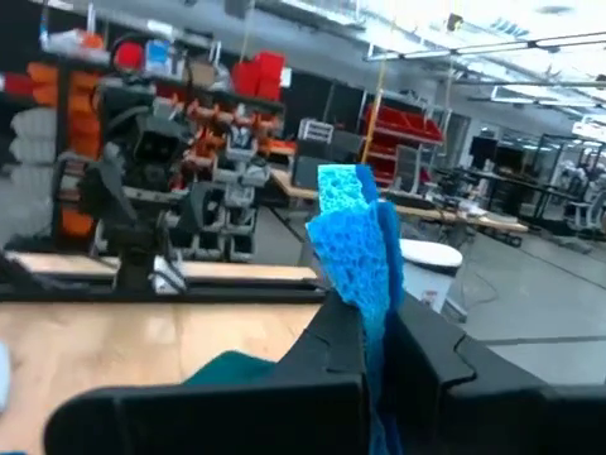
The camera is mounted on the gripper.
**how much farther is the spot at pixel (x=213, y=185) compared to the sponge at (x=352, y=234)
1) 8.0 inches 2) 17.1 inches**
2

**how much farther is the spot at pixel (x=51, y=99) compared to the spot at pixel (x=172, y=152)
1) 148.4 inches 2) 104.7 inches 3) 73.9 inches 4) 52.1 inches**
3

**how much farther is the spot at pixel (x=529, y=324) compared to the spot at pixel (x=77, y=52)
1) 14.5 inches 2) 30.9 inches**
2

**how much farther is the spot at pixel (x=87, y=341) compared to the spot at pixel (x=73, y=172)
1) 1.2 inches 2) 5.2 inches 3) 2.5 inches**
2

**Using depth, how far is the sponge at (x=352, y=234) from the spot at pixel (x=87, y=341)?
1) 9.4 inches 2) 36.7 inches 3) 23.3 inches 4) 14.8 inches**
3

